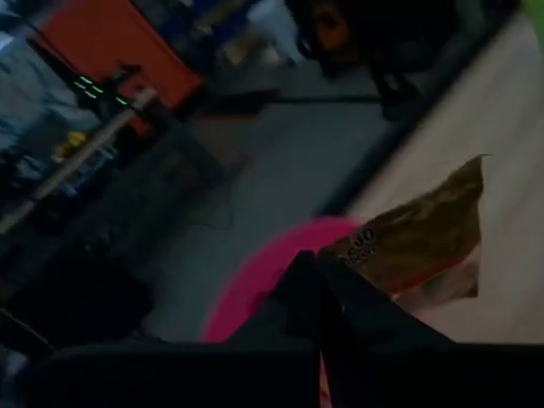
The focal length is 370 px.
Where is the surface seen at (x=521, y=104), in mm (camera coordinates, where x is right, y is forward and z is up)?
(277, 393, 110)

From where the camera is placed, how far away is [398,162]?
45.3 centimetres

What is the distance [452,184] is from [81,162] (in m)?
2.603

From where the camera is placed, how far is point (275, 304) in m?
0.072

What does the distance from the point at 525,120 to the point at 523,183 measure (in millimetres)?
92

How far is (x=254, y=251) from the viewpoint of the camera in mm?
2009

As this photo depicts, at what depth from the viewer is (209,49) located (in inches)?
190.19

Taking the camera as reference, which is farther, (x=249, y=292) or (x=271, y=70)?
(x=271, y=70)

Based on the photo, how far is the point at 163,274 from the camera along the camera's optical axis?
2425 millimetres

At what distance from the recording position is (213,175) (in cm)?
300.8

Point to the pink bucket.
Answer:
[261, 296]

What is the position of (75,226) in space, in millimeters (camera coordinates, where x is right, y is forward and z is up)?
(-1325, 2517, -150)

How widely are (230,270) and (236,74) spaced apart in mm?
3644

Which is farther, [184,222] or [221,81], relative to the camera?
[221,81]

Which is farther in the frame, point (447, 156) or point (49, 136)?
point (49, 136)

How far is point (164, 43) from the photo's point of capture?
439.3 cm

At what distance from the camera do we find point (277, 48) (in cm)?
366.6

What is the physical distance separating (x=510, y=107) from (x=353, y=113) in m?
2.076
